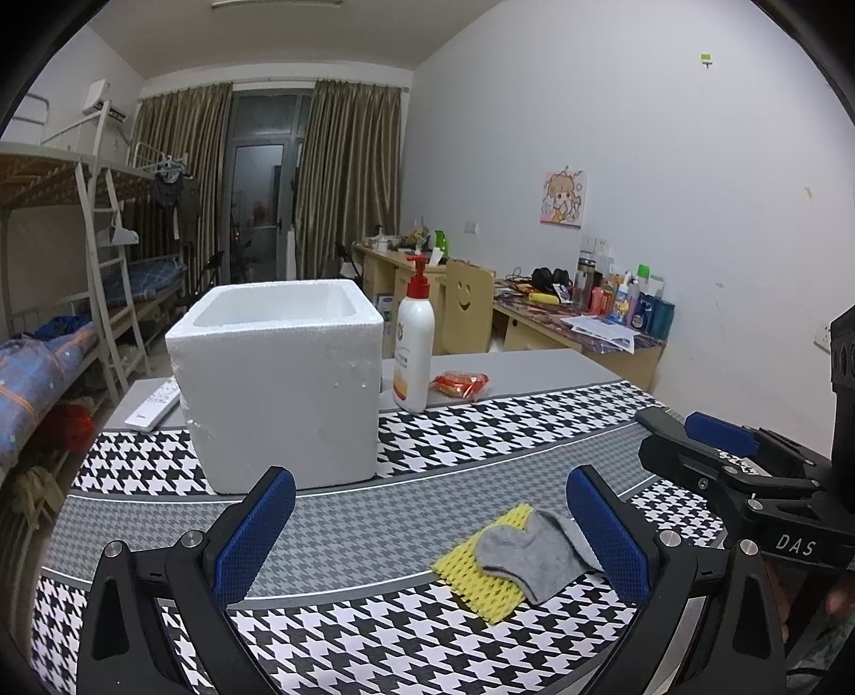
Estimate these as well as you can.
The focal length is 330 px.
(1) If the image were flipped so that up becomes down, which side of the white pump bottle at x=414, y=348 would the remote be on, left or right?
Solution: Left.
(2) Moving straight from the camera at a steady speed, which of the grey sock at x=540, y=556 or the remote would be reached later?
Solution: The remote.
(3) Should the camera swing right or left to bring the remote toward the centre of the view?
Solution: Left.
